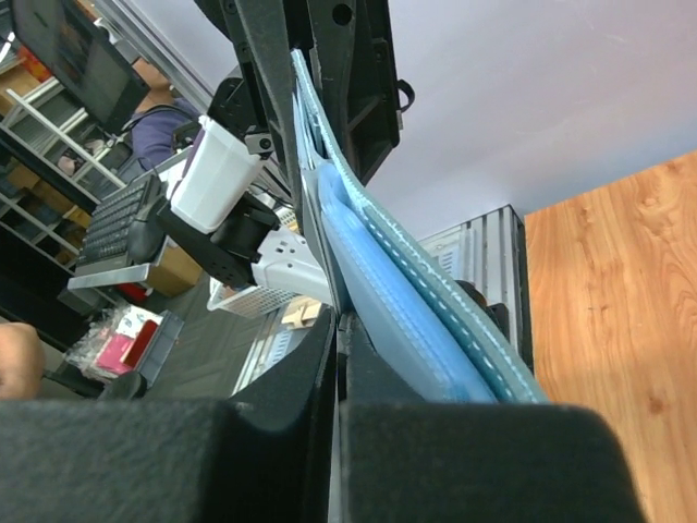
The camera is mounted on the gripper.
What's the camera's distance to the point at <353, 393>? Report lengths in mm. Around 81 millimetres.
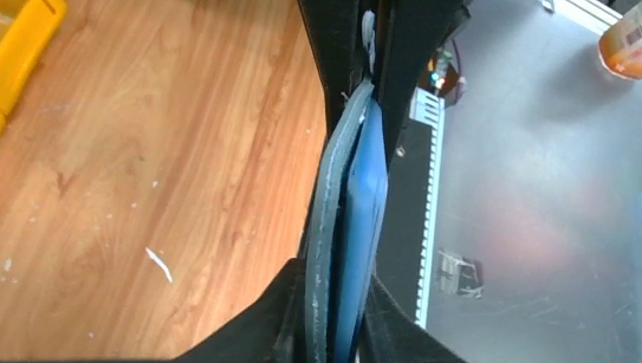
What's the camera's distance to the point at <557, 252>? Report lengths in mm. Around 591 millimetres.
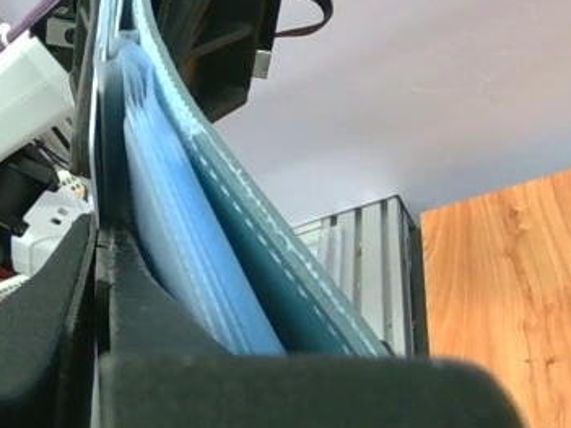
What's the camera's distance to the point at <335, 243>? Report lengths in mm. Around 797 millimetres.
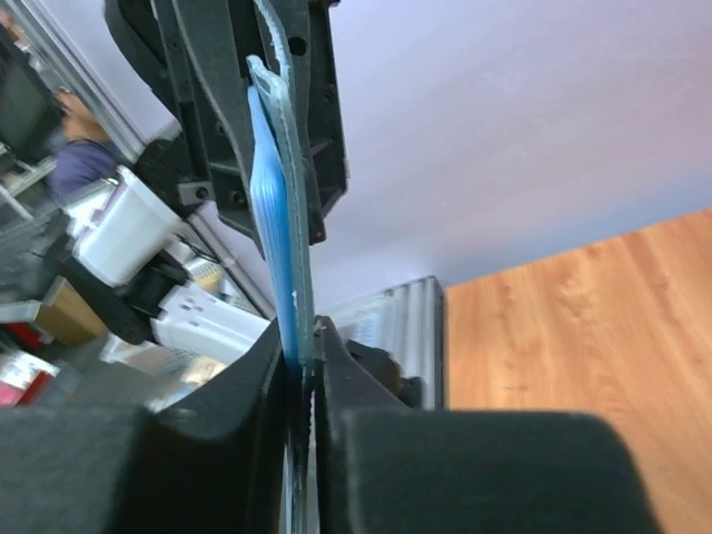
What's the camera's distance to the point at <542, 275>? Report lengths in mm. Around 666 millimetres.
